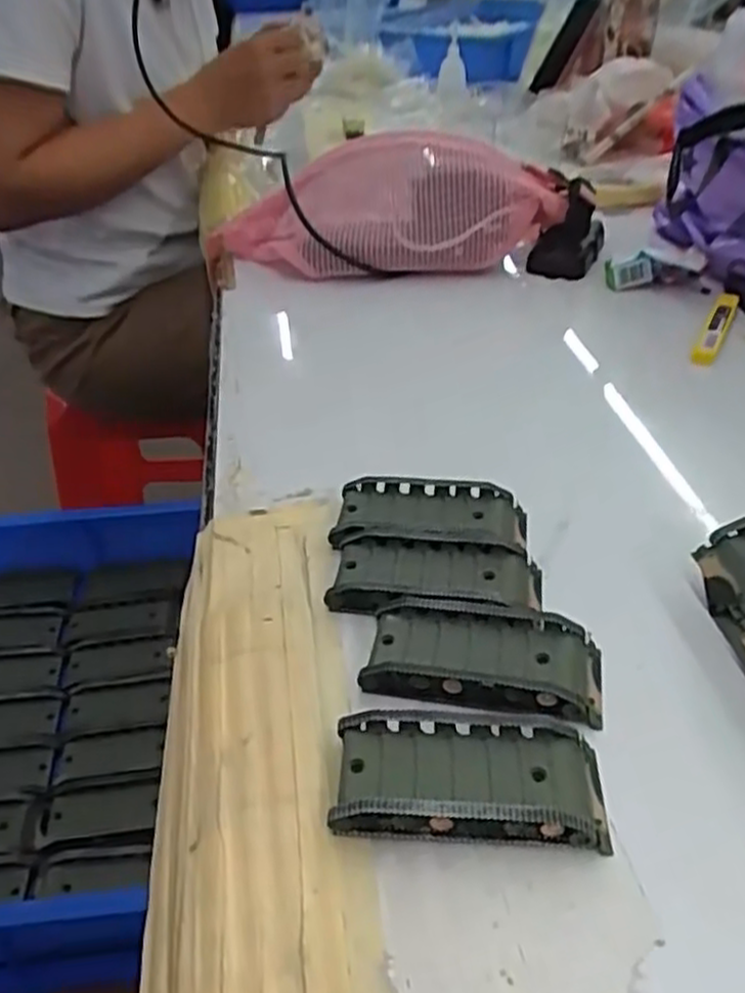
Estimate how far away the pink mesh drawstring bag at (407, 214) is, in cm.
69.8
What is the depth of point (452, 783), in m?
0.280
